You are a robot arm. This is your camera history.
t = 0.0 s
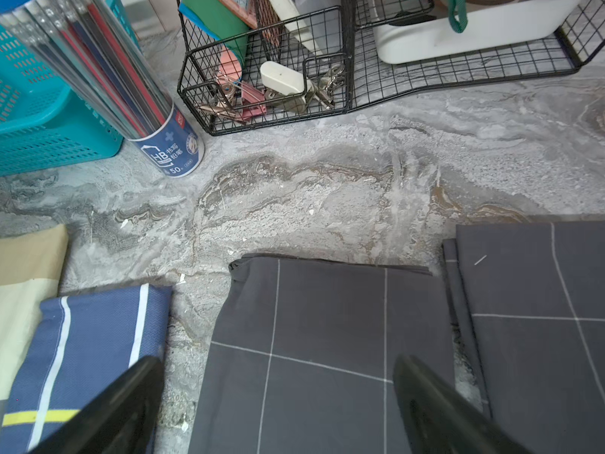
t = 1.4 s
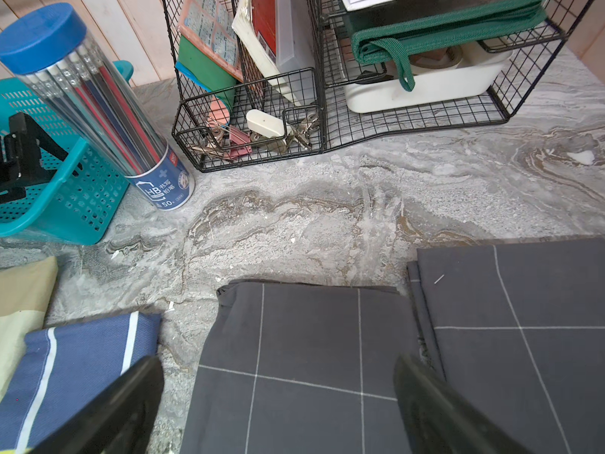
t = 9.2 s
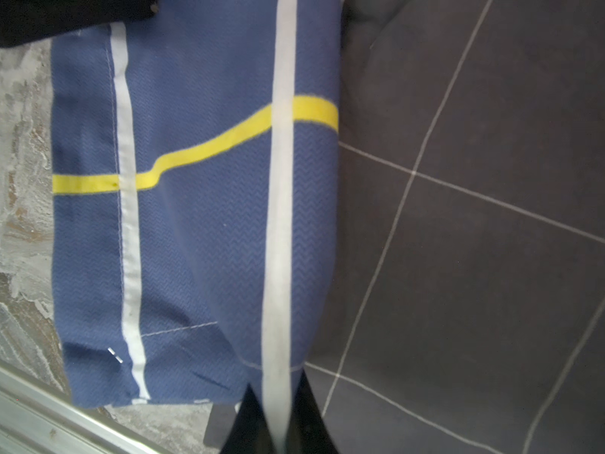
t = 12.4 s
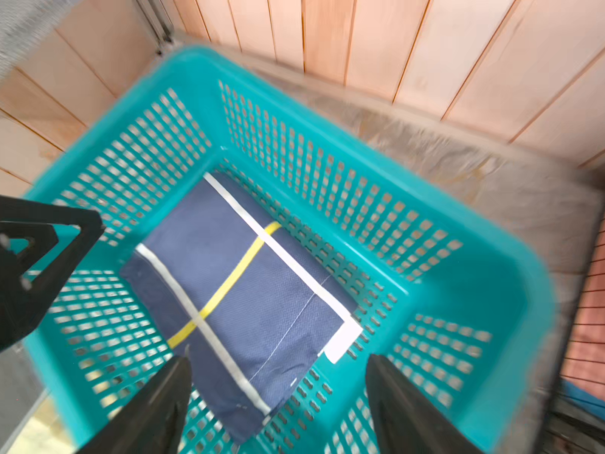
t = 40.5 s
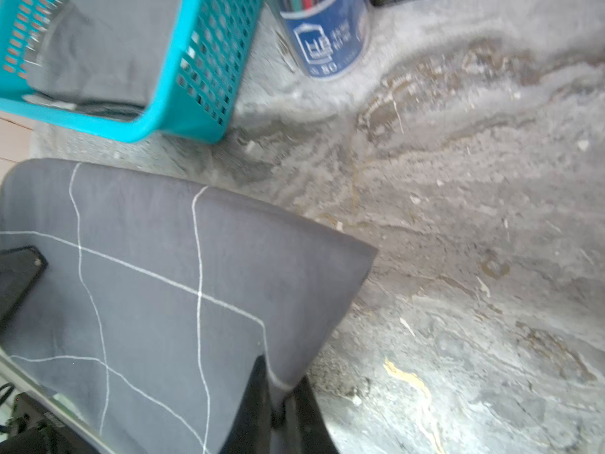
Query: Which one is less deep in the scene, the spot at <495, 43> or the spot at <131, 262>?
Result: spot at <131, 262>
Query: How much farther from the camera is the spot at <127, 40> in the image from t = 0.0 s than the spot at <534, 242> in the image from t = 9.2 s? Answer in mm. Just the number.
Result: 103
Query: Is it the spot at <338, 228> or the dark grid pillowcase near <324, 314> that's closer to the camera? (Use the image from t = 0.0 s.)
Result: dark grid pillowcase near <324, 314>
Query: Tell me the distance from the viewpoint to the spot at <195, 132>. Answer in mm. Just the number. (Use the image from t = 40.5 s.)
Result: 227
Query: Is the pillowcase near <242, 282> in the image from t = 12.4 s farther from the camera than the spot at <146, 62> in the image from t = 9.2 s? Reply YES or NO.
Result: YES
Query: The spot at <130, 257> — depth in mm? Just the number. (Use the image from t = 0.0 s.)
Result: 299
